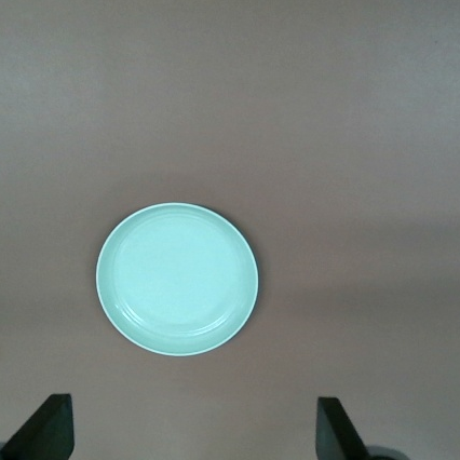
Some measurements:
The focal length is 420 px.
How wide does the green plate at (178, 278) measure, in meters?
about 0.199 m
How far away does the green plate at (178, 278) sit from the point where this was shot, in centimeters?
about 53.2 cm
